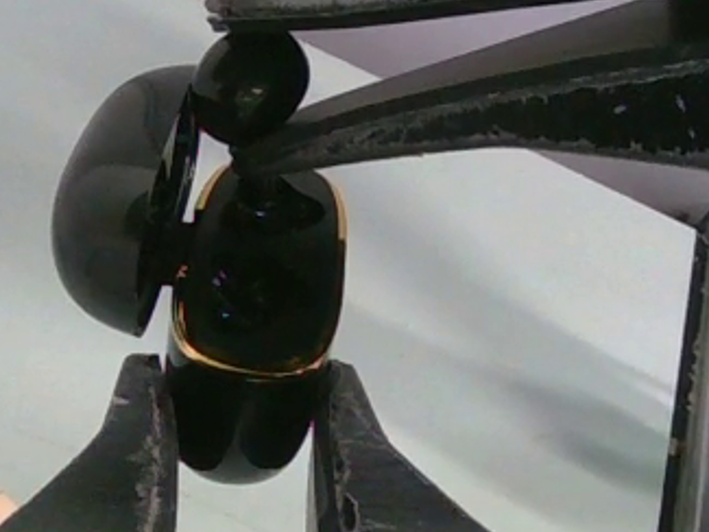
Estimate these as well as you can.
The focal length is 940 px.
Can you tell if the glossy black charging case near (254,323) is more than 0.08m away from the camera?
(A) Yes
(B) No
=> A
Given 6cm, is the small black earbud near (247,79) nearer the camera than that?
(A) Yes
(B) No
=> B
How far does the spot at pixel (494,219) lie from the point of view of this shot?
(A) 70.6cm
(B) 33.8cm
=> A
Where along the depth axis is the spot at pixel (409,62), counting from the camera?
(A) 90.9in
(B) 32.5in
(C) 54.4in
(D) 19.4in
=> B
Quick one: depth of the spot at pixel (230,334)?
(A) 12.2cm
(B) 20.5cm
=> A
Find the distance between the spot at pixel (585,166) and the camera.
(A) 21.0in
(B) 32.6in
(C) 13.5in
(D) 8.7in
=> B
